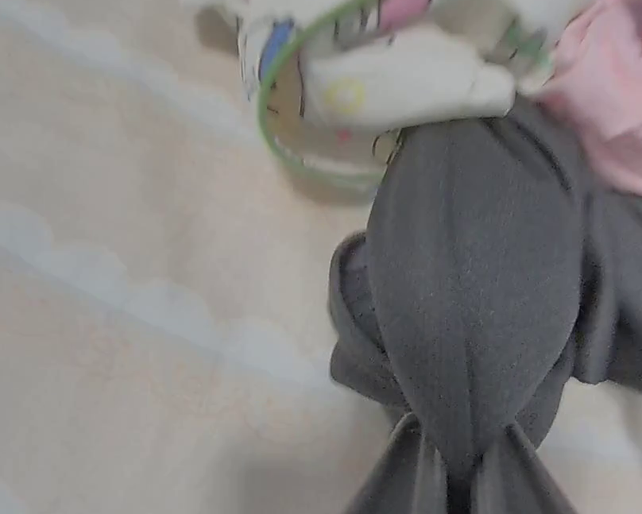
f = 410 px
Q1. Between pixel x=123, y=19 and pixel x=119, y=285, which is at greater depth?
A1. pixel x=123, y=19

Q2. Estimate depth: pixel x=162, y=252. Use cm.
A2. 14.0 centimeters

Q3. Check which of pixel x=315, y=299 and pixel x=456, y=79 is farther from the camera.
A3. pixel x=315, y=299

